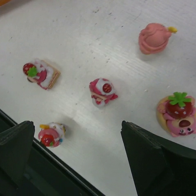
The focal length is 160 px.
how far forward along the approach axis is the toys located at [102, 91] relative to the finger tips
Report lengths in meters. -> 0.069 m along the approach axis.
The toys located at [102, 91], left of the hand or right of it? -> Right for the toys located at [102, 91].
